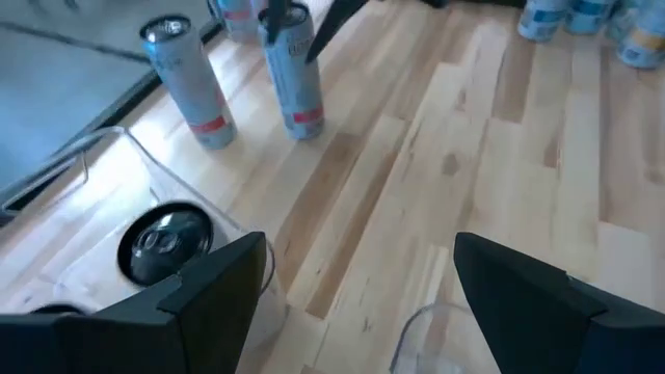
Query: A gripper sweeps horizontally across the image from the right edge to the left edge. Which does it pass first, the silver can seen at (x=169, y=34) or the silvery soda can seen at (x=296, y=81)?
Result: the silvery soda can
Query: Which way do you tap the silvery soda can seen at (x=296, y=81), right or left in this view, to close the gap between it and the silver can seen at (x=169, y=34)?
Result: left
